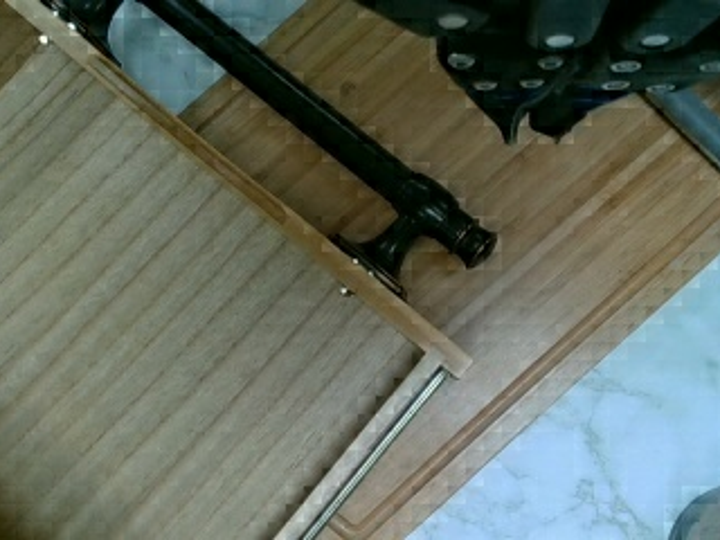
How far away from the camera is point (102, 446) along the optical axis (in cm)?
43.6

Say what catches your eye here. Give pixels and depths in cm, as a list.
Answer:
- handle (358, 145): 37.6 cm
- drawer floor (133, 338): 44.2 cm
- board (583, 259): 41.7 cm

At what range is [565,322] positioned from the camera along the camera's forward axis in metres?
0.41

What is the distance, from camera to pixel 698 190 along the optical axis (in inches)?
16.20

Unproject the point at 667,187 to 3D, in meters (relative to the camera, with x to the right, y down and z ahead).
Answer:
(0.187, -0.050, 0.414)

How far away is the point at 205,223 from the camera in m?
0.45

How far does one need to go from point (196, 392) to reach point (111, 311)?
0.250 ft

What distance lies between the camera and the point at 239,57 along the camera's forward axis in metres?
0.40

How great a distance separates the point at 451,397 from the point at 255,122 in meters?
0.22

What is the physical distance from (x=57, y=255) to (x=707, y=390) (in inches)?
16.26

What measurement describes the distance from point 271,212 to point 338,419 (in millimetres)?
139

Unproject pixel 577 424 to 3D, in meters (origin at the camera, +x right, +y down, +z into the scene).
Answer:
(0.131, 0.093, 0.416)

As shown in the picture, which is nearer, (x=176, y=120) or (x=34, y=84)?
(x=176, y=120)

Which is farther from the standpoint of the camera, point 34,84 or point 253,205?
point 34,84

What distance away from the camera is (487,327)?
418 millimetres

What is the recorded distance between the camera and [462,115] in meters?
0.44

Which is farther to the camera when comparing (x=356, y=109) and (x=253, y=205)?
(x=356, y=109)

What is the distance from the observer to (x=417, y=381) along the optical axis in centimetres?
32.9
